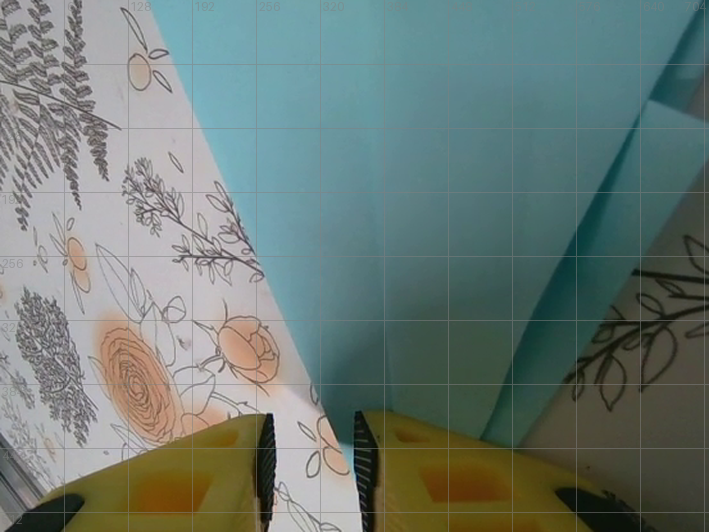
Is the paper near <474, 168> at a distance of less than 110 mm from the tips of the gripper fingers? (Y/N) Y
